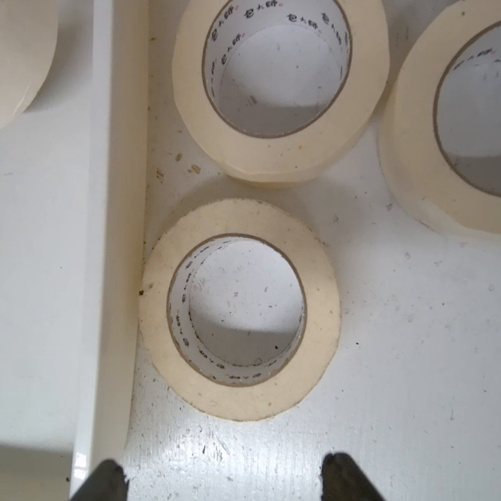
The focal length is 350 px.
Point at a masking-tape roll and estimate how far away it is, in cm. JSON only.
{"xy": [281, 42], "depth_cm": 22.3}
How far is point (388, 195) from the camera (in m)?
0.213
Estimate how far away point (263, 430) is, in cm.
23.2
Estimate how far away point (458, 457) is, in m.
0.208
